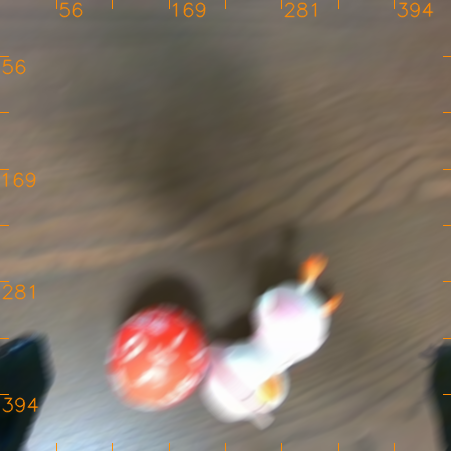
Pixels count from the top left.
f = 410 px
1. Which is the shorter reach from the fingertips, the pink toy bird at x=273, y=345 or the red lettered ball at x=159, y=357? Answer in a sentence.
Looking at the pink toy bird at x=273, y=345 and the red lettered ball at x=159, y=357, the one closer to the robot's fingers is the red lettered ball.
